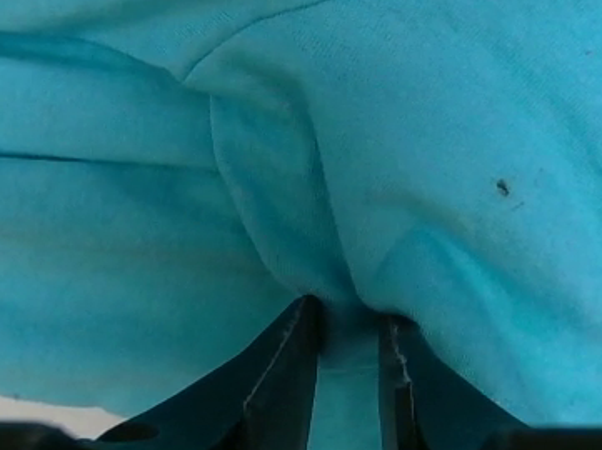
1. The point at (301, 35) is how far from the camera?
Looks like 11.4 cm.
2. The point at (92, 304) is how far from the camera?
Looks like 15.2 cm.
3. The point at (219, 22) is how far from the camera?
Looks like 11.7 cm.
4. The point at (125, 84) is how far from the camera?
Looks like 12.7 cm.
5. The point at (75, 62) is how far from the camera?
Looks like 12.7 cm.
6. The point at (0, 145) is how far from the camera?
Looks like 13.0 cm.
